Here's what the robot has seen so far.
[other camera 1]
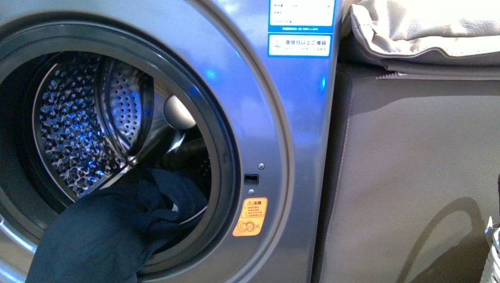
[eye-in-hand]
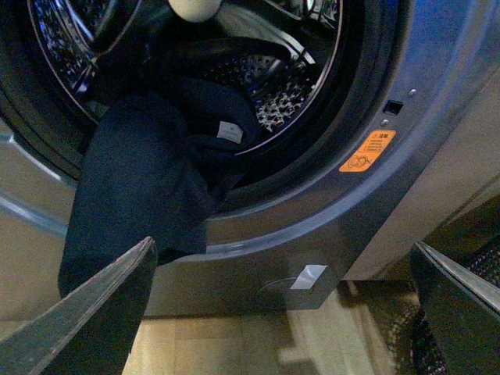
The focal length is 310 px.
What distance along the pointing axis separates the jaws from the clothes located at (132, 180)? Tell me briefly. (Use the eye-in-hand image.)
22.1 centimeters in the pointing direction.
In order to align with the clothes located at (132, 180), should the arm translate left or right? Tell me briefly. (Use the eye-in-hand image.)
Left, I think.
